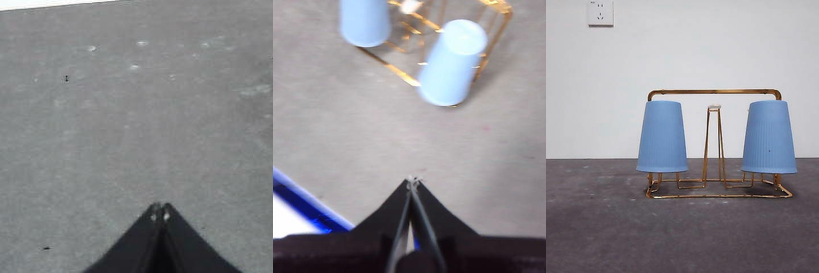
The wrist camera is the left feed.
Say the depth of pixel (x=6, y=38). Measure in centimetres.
60.0 cm
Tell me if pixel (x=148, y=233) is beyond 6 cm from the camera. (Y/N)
Y
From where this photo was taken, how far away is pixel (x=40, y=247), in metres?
0.281 m
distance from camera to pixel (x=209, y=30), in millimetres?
568 mm
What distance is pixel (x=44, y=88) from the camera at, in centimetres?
46.6 cm
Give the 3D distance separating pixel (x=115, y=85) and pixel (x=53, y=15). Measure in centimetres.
27.0 cm
